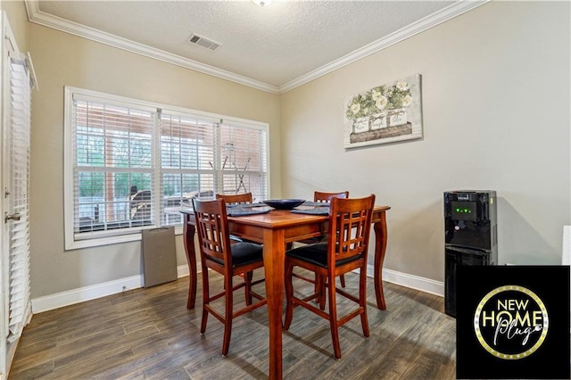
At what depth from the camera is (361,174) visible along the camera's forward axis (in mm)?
3082

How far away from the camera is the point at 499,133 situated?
2111 mm

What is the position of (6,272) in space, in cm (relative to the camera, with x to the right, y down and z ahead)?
(-161, 48, 148)

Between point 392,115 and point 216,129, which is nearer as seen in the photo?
point 392,115

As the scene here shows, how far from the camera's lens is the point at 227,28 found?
256cm

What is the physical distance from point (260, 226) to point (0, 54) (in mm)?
1640

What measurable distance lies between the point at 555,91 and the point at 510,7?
77 centimetres

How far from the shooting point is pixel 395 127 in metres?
2.71

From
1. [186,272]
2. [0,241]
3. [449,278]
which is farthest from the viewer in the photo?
[186,272]

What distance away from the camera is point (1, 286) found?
1.34 m

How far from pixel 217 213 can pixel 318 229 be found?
26.4 inches

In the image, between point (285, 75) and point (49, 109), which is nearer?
point (49, 109)

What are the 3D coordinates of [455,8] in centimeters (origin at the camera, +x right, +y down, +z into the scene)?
(151, -161, 228)

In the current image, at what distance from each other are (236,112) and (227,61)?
67cm

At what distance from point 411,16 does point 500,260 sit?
2320 mm

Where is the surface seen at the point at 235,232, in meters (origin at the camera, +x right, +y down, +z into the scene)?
(-0.35, 0.29, 1.76)

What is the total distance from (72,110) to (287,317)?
108 inches

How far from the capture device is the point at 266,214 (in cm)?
190

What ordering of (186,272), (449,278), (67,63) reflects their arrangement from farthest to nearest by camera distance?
(186,272)
(67,63)
(449,278)

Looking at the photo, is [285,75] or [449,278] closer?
[449,278]

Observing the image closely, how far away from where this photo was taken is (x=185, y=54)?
120 inches

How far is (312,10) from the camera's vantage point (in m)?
2.32

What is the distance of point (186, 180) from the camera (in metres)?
3.25
